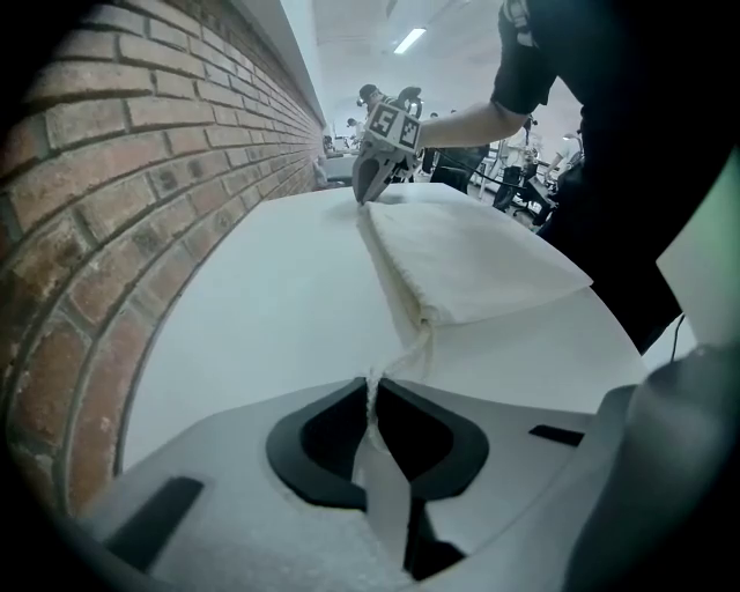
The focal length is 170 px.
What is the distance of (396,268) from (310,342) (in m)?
0.103

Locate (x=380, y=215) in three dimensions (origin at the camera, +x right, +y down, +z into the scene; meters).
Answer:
(0.019, -0.121, 0.258)

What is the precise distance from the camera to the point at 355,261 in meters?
0.209

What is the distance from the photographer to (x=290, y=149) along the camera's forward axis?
78.2 cm

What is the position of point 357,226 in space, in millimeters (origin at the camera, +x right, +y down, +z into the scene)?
(-19, -112, 280)

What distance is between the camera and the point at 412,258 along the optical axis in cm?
18.6

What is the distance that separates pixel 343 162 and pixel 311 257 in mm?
1376

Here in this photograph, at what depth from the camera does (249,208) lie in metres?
0.397

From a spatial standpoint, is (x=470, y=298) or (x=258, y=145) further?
(x=258, y=145)

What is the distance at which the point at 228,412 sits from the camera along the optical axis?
0.311ft

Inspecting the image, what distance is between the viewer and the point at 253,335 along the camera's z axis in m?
0.140

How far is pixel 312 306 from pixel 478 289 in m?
0.165

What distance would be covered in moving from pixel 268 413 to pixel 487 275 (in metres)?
0.248

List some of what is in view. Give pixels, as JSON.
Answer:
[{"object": "cord", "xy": [408, 354]}]

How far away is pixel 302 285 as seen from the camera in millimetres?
184

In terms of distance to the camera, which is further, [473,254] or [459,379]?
[473,254]

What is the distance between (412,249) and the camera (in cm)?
20.2

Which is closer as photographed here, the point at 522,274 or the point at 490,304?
the point at 490,304
